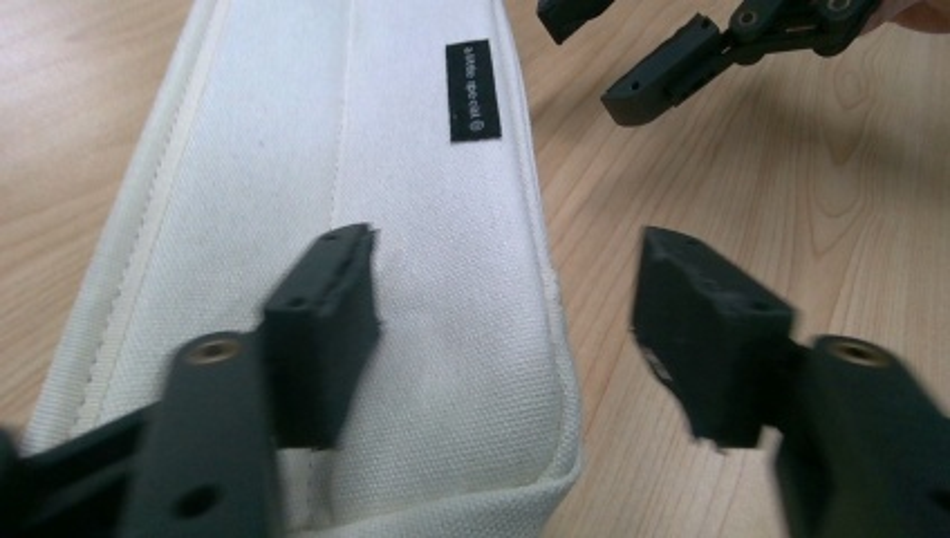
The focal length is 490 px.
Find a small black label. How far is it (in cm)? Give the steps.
Location: (473, 99)
Opposite edges: (448, 92), (493, 89)
Size in pixels = sqrt((493 - 448)^2 + (92 - 89)^2) = 45 px
Actual size ≈ 1.6 cm
Depth = focal length * actual size / size in pixels = 490 * 1.6 / 45 = 17.4 cm
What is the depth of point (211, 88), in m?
0.172
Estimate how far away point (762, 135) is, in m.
0.243
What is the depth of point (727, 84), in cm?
26.1
